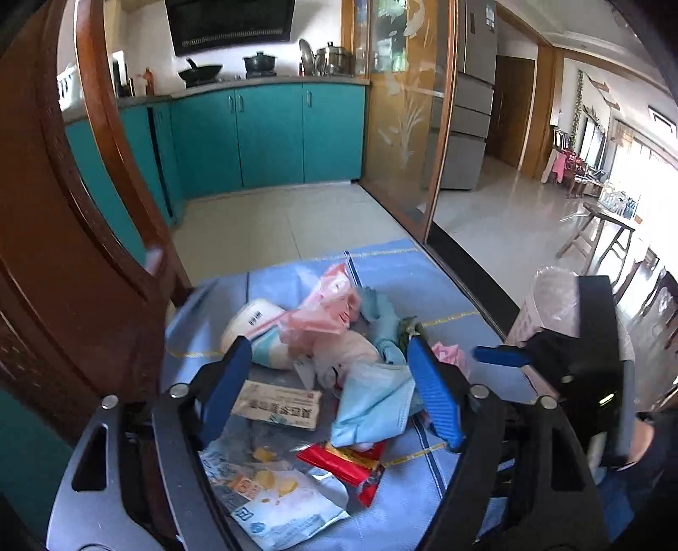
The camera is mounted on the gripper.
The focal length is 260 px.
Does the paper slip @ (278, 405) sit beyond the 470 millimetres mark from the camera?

no

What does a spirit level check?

Whether a surface is level

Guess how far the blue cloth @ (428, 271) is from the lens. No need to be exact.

399 millimetres

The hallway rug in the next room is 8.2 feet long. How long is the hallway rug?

8.2 feet

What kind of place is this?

It is a home, looking into a kitchen from a doorway area.

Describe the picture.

A gripper is held over a pile of litter, including a face mask, plastic bags and wrappers, on a blue cloth near a kitchen with teal cabinets.

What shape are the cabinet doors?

Rectangular

